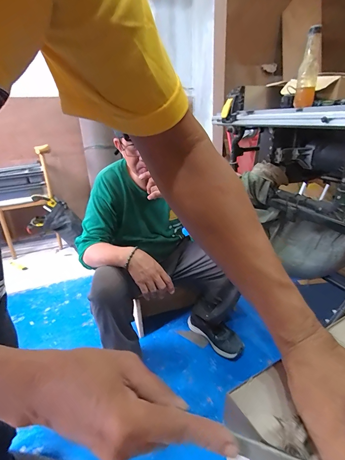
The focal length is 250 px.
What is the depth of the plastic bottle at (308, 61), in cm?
71.6
